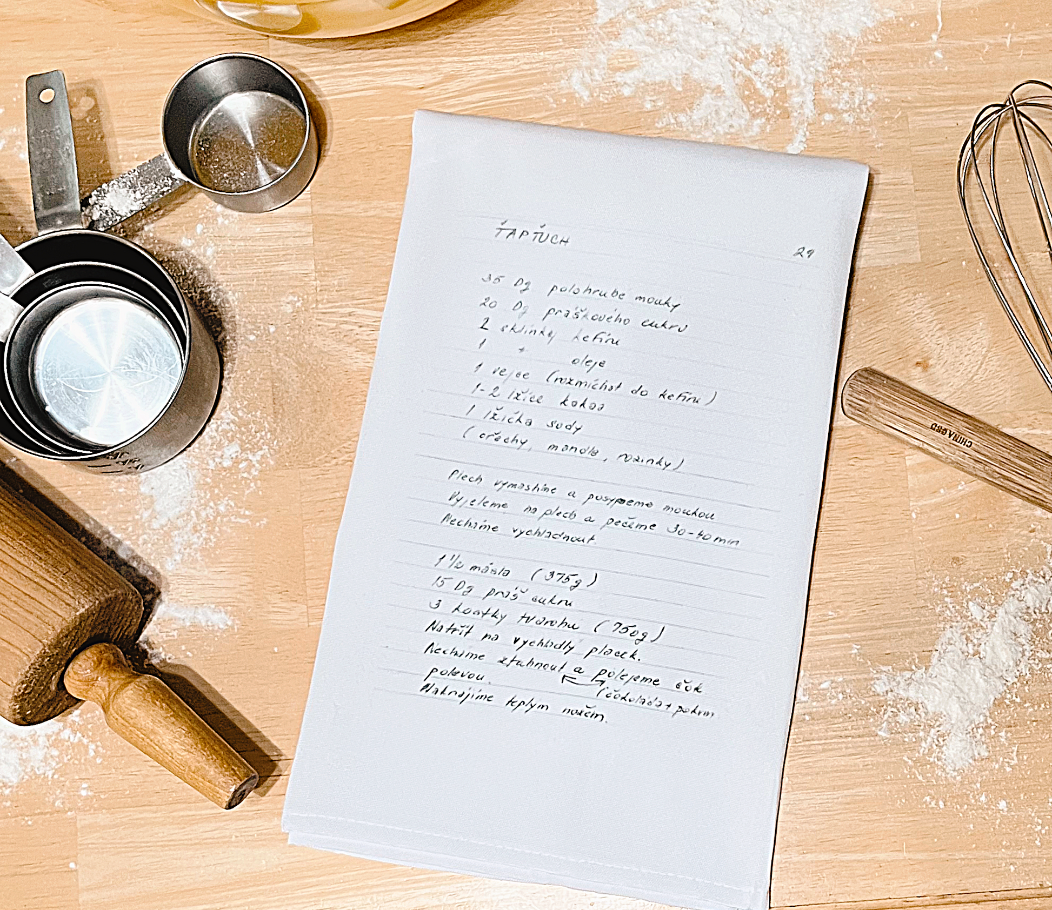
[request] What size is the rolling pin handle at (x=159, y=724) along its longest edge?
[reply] It's 81 mm long.
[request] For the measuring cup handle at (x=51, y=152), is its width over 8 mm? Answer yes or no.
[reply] yes
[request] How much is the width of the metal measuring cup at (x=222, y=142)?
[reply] Around 63 mm across.
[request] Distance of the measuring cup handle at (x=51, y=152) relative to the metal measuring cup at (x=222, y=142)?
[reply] It's about 67 mm.
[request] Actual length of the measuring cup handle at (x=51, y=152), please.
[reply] around 62 mm
